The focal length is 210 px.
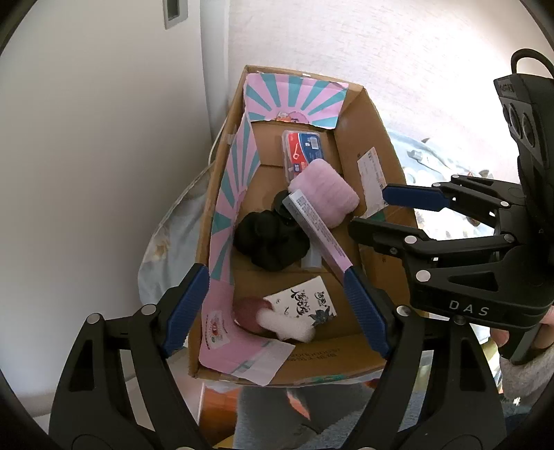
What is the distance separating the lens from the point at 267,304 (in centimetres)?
17.3

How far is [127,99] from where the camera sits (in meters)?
0.118

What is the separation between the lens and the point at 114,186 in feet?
0.448

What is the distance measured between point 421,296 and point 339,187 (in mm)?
135

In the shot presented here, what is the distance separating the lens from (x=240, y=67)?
0.825 feet

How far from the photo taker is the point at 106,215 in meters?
0.133

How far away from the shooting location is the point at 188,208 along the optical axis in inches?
8.33

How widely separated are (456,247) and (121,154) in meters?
0.231

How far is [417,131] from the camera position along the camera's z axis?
31.0 centimetres

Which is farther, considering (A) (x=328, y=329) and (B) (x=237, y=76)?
(B) (x=237, y=76)

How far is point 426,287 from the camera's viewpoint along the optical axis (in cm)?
7.1

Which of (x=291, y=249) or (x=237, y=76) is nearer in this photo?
(x=291, y=249)

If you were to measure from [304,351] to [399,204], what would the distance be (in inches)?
5.50

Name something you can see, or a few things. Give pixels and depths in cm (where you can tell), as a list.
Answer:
- black scrunchie (270, 242): 18.1 cm
- open cardboard box (375, 143): 19.9 cm
- pink fluffy band (325, 194)
- long slim pink box (319, 232): 18.0 cm

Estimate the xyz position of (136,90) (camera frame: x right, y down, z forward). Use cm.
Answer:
(-11.8, -10.9, 12.4)

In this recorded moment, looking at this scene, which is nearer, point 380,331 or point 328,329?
point 380,331

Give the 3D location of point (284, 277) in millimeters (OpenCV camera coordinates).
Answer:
(6, 54, 196)

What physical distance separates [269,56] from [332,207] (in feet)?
0.759
